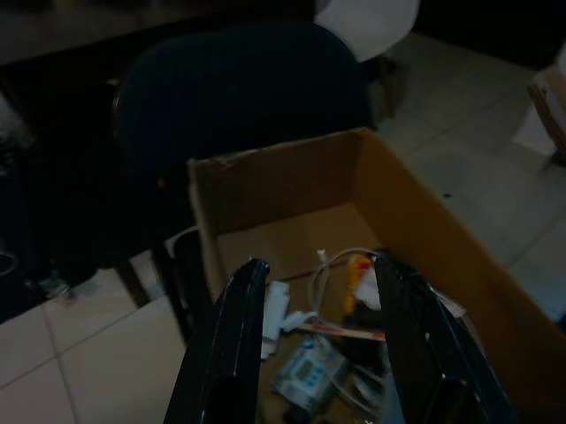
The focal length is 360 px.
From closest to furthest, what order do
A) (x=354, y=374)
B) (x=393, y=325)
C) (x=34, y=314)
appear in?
(x=393, y=325), (x=354, y=374), (x=34, y=314)

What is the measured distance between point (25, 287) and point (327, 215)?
0.933 meters

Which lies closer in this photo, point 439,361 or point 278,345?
point 439,361

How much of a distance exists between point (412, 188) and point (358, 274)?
0.149 m

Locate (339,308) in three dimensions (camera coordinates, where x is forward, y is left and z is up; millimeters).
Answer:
(545, -79, -146)

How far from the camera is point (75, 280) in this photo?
105.9 centimetres

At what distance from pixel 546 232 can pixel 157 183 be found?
47.58 inches

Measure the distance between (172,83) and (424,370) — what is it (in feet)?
1.701

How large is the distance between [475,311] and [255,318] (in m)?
0.445

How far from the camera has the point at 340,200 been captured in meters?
0.699

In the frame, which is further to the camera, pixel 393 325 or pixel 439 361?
pixel 393 325

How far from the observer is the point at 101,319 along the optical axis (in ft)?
3.213

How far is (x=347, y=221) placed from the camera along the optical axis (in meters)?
0.675

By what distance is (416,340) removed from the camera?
0.078m

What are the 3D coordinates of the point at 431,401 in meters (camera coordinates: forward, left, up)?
(0.070, -0.028, -0.037)

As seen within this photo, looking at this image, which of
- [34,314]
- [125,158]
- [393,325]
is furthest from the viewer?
[34,314]

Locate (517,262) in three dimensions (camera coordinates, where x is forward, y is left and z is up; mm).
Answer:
(1088, -695, -154)

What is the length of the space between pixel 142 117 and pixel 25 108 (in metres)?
0.234

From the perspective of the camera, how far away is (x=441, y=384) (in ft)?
0.220

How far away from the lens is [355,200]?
692mm

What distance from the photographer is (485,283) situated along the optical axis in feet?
1.382

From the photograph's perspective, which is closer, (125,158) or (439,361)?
(439,361)

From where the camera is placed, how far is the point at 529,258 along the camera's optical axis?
109.8cm
